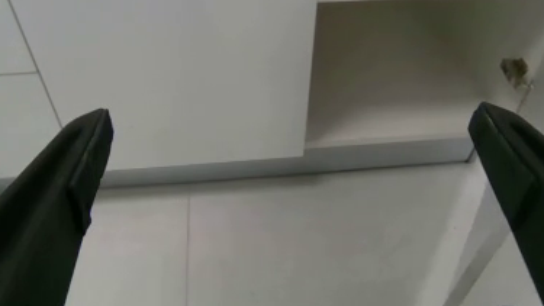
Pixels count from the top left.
depth margin the surface at x=447, y=2 over the surface at x=125, y=87 = 330mm.
the surface at x=415, y=93 observed depth = 908mm.
the surface at x=380, y=277 camera depth = 781mm.
the surface at x=385, y=119 camera depth = 861mm.
estimated depth of the surface at x=374, y=261 = 799mm.
